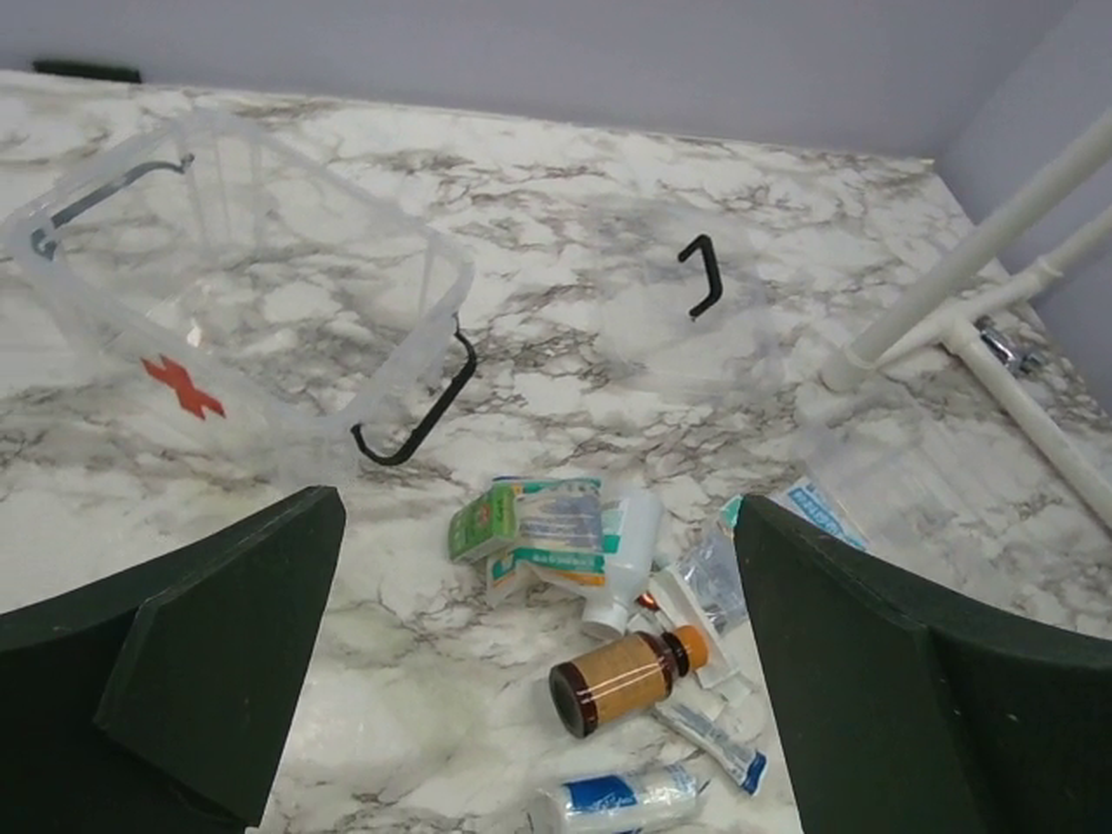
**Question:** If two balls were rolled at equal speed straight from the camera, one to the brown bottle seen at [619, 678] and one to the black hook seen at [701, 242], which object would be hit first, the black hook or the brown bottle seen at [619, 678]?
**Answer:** The brown bottle

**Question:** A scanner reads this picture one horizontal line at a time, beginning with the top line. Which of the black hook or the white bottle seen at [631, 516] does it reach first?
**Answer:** The black hook

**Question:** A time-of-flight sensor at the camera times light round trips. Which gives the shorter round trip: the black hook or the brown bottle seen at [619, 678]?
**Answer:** The brown bottle

